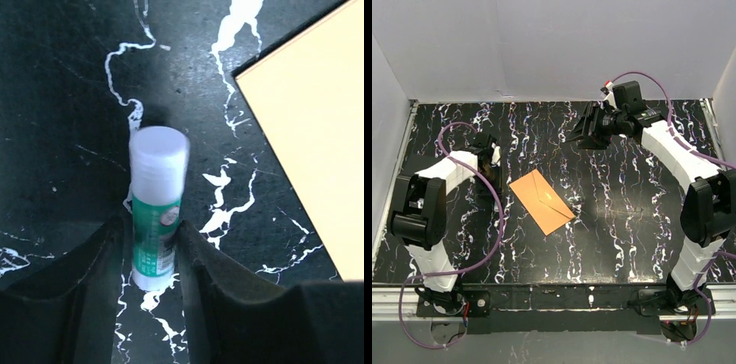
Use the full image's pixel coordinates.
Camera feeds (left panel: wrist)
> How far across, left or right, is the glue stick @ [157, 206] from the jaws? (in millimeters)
right: 4 millimeters
